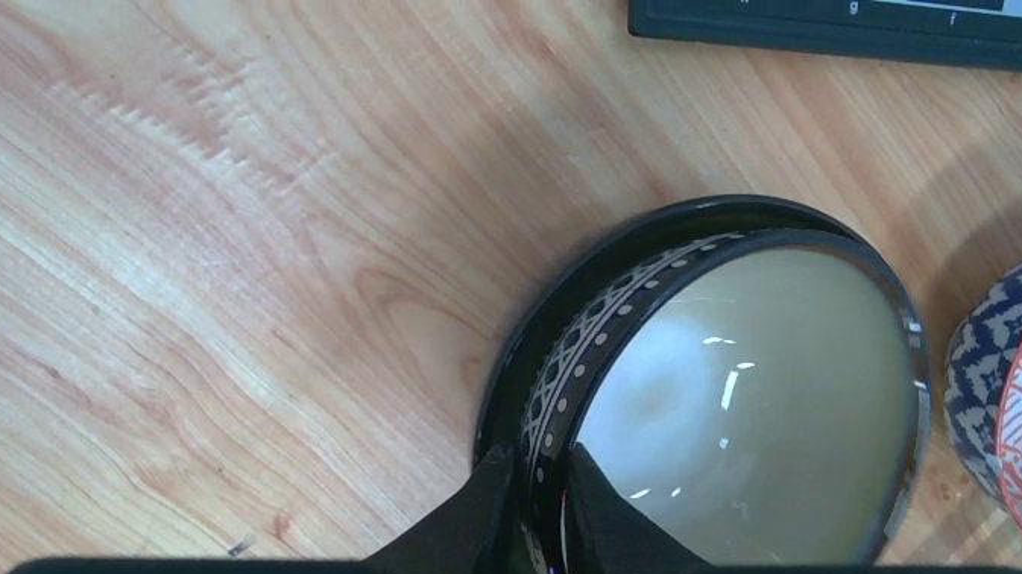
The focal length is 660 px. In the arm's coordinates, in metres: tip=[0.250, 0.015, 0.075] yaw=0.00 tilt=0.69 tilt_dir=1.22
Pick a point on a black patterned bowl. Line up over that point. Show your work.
Black patterned bowl: pixel (555, 368)
Spot straight below the gripper: (511, 416)
Gap right in the picture ≈ 0.000 m
Gap up in the picture ≈ 0.023 m
Picture right, in the arm's axes = (cos(yaw), sin(yaw)) = (cos(0.00), sin(0.00)) = (1.000, 0.000)
Picture up, in the arm's axes = (-sin(yaw), cos(yaw)) = (0.000, 1.000)
Move = gap right × picture right + gap up × picture up = 0.000 × (1.000, 0.000) + 0.023 × (0.000, 1.000) = (0.000, 0.023) m
New position = tip + move = (0.250, 0.015) + (0.000, 0.023) = (0.250, 0.038) m
Distance to move = √(0.000² + 0.023²) = 0.023 m
Already lined up (within 0.02 m)? 0.023 ≥ 0.02, so no
